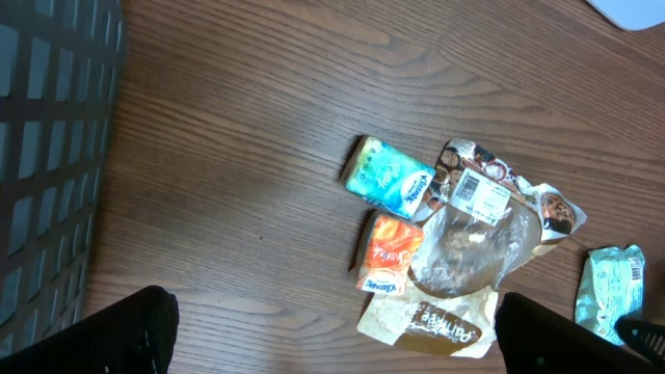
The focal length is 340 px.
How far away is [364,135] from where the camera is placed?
1.064 ft

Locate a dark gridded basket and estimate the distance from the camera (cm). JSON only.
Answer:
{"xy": [52, 156], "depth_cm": 17.8}

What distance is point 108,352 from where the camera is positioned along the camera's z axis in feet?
0.23

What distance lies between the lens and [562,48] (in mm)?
347

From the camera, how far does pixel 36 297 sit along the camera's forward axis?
0.19 metres

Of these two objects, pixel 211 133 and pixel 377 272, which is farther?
pixel 377 272

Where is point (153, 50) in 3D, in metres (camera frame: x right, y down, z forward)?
(-0.151, -0.115, 0.278)

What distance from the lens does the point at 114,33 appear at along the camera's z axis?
0.24 meters

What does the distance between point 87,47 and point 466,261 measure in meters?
0.35

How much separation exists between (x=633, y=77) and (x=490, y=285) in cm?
27.9

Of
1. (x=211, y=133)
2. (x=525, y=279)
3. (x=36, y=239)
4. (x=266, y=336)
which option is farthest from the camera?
(x=525, y=279)

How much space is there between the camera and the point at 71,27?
171mm

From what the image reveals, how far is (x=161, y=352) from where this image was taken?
93mm

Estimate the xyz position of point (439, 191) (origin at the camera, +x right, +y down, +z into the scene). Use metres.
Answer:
(0.102, 0.003, 0.328)

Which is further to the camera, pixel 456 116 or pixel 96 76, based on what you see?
pixel 456 116

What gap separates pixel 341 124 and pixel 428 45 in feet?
0.37

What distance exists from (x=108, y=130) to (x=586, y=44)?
468mm

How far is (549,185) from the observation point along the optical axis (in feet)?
1.22
